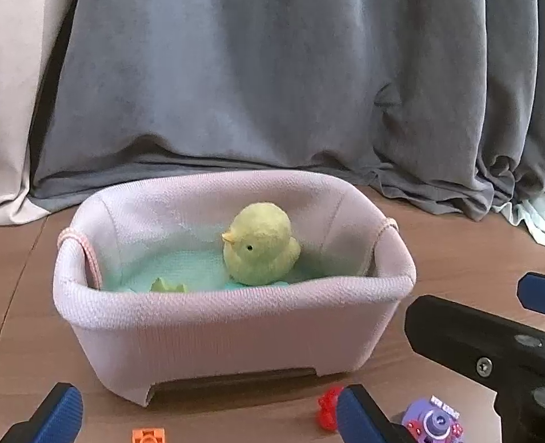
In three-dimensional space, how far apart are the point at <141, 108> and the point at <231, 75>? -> 142 mm.
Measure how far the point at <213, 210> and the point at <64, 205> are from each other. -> 290 mm.
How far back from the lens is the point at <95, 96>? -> 367 mm.
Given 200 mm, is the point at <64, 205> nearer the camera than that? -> No.
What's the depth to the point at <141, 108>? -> 402 mm.
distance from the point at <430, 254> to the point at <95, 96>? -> 465 mm.
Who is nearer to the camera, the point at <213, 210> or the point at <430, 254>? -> The point at <213, 210>.
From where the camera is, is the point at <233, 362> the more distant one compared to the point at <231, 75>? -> No.
